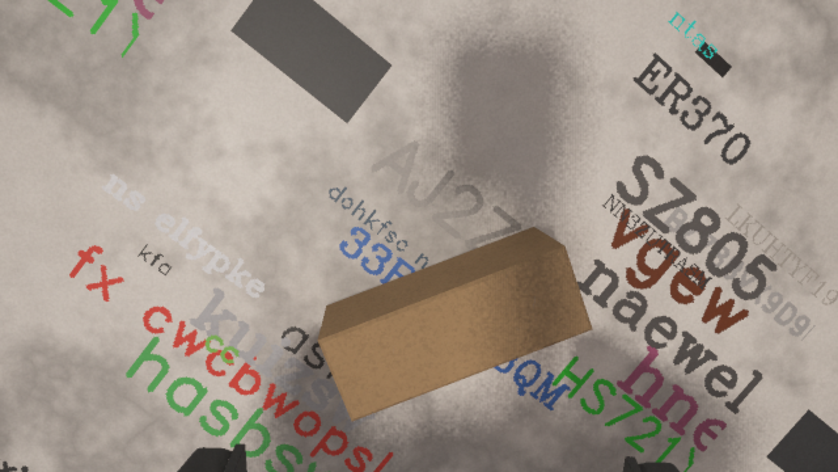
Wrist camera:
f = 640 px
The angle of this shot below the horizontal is 79 deg.
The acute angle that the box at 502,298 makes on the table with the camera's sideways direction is 20 deg.
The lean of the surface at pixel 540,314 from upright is 90 deg.
